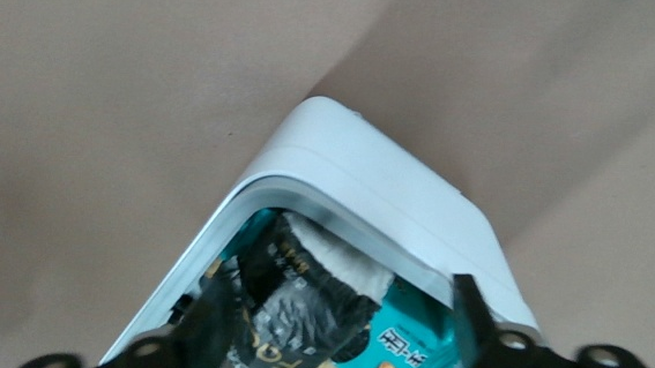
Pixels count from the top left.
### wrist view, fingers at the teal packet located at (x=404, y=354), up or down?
down

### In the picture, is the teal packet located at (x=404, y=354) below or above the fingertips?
below

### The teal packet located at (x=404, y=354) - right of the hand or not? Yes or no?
yes

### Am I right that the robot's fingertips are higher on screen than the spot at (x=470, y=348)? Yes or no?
yes

